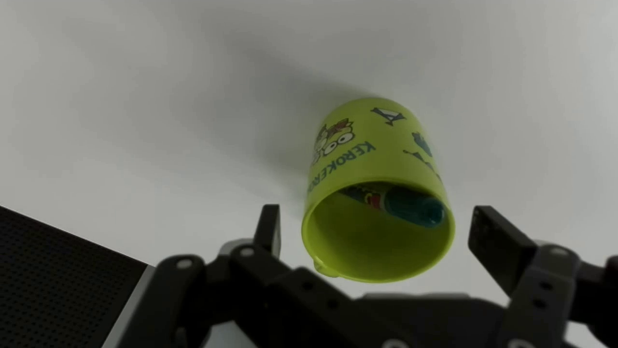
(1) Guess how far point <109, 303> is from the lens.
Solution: It's 0.627 meters away.
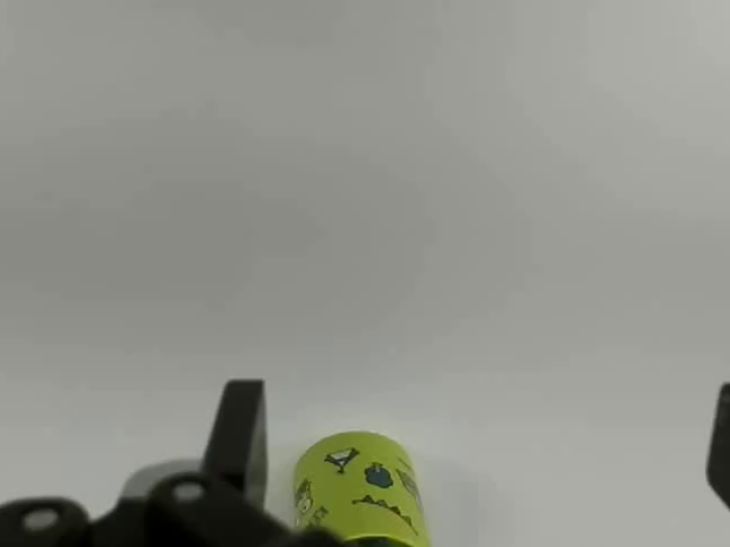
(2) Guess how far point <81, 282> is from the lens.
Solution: It's 0.477 meters away.
